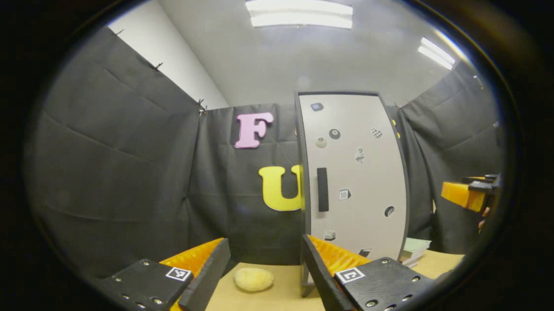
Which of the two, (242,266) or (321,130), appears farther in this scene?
(242,266)

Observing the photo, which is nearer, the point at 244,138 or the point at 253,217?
the point at 253,217

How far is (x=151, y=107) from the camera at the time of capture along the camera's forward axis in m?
0.726

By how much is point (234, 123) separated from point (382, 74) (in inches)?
93.18

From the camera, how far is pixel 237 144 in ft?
3.603

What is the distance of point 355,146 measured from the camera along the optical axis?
513 mm

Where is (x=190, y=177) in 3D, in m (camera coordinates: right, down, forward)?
(-0.598, 0.170, 0.976)

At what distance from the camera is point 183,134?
101.0cm

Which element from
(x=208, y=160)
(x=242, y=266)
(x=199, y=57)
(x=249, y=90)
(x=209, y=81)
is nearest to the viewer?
(x=242, y=266)

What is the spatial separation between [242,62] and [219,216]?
2218 millimetres

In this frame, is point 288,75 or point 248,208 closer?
point 248,208

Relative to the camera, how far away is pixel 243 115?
1.232 m

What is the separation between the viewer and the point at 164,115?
838mm

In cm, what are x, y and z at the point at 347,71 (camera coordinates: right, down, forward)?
(106.1, -143.1, 187.2)

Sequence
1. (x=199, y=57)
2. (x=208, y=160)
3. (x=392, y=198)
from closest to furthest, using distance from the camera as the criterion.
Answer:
(x=392, y=198)
(x=208, y=160)
(x=199, y=57)

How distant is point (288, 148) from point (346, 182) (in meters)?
0.620

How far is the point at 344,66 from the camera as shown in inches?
70.44

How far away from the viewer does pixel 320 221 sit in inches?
17.92

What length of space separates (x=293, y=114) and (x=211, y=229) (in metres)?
1.128

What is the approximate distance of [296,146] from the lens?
1074mm

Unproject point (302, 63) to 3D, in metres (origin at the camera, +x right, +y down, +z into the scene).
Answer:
(0.380, -1.482, 1.875)

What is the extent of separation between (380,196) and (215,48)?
2435 mm

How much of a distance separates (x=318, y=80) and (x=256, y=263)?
8.662ft
